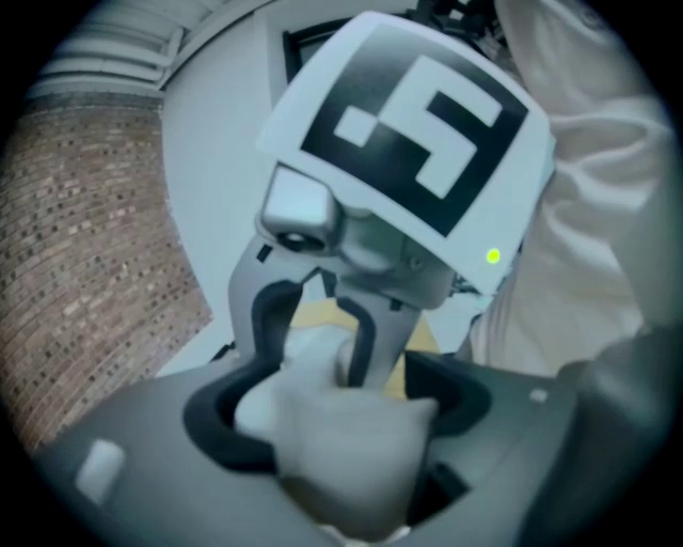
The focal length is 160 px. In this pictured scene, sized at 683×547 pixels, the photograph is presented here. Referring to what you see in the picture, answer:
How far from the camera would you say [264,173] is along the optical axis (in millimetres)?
729

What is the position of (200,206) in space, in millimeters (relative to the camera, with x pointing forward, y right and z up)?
(876, -1038, 481)

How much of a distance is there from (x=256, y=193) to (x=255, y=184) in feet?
0.178

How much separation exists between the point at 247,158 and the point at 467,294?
5.871ft

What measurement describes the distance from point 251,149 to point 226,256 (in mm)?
740

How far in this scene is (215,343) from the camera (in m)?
1.349

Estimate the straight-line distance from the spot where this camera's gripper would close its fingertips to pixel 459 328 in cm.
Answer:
112.1

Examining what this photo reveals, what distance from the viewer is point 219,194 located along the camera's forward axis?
817 millimetres

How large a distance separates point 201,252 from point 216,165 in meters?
0.706

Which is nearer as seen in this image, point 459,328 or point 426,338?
point 426,338

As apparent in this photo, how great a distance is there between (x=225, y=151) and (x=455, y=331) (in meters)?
1.807

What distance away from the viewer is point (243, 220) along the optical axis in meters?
0.867

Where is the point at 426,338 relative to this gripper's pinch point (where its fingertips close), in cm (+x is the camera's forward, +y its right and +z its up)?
(32.2, 23.5, -13.9)

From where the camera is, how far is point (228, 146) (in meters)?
0.676

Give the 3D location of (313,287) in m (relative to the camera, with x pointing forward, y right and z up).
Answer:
(1.128, -0.224, -0.102)

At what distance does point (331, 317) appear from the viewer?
57.8cm

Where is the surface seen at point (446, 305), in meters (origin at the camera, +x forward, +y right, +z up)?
(1.088, 0.769, -0.238)

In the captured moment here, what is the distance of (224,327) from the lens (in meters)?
1.451

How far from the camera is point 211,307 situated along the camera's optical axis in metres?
1.342

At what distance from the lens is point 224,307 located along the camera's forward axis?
4.211ft

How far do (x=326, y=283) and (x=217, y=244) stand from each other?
0.878 meters
